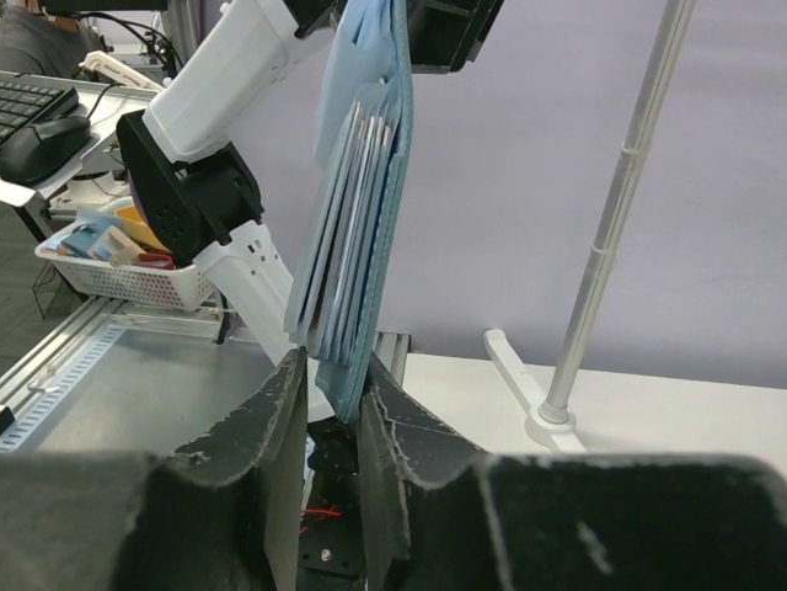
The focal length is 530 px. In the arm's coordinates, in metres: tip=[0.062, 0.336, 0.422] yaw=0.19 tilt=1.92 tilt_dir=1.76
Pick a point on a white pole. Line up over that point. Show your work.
White pole: pixel (658, 83)
Spot straight below the gripper: (329, 357)
Gap right in the picture: about 0.270 m
Gap up in the picture: about 0.351 m
Picture right, in the arm's axes = (cos(yaw), sin(yaw)) = (cos(0.19), sin(0.19)) = (0.982, 0.189)
Picture up, in the arm's axes = (-sin(yaw), cos(yaw)) = (-0.189, 0.982)
Move = gap right * picture right + gap up * picture up = 0.270 * (0.982, 0.189) + 0.351 * (-0.189, 0.982) = (0.199, 0.396) m
Target = tip + move = (0.062, 0.336) + (0.199, 0.396) = (0.261, 0.732) m
Length of the move = sqrt(0.199^2 + 0.396^2) = 0.443 m
Lined up before the move (within 0.02 m)? 0.443 >= 0.02, so no
